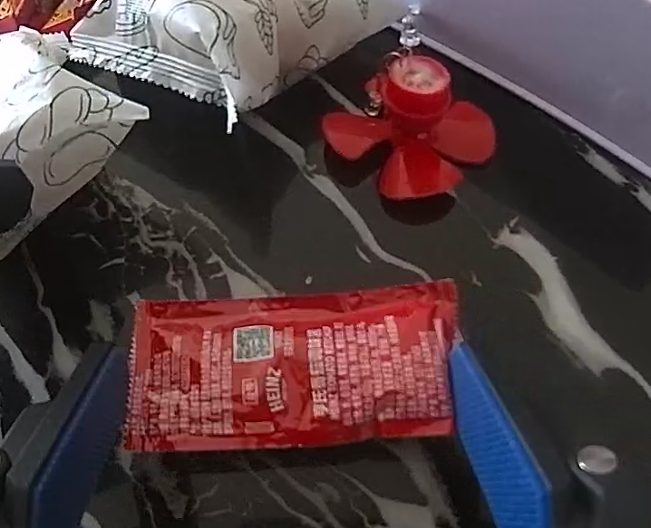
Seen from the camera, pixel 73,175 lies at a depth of 13.5cm.
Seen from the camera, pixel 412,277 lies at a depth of 15.4cm.
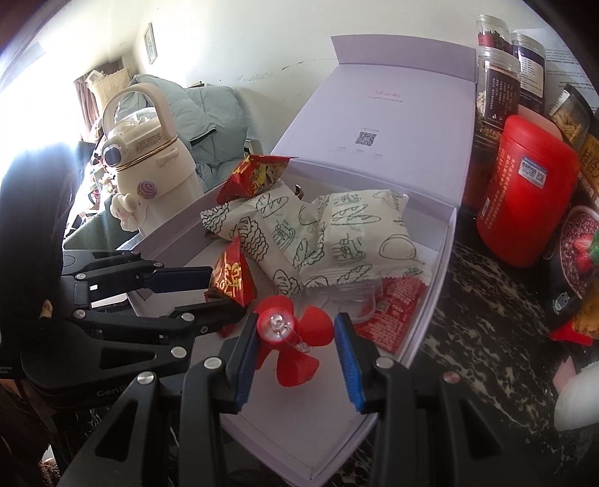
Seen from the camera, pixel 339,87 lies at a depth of 25.8cm.
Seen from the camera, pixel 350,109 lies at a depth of 23.7cm.
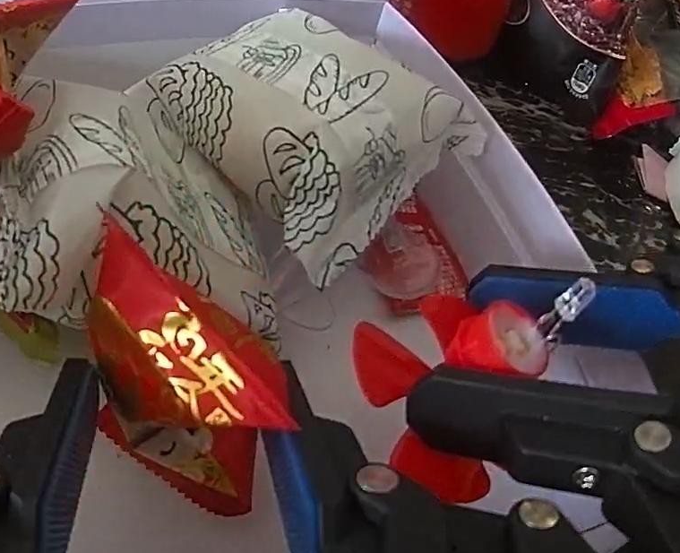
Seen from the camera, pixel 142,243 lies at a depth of 11.4cm.
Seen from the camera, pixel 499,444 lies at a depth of 9.8cm.
